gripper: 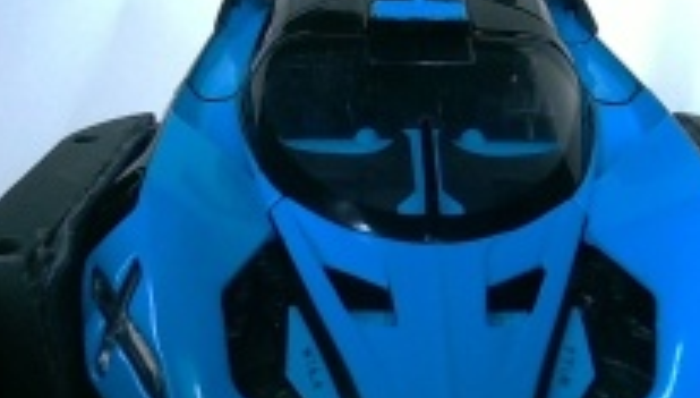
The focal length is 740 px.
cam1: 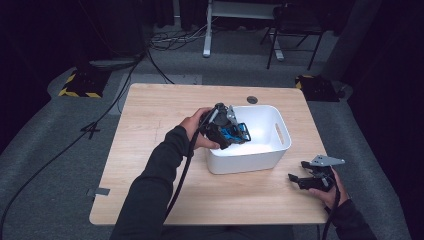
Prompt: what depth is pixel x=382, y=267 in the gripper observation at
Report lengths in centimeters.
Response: 7.5

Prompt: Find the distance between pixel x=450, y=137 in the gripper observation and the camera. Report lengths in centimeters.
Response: 8.2

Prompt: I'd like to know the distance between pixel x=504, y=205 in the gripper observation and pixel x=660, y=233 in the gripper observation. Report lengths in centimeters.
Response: 1.7

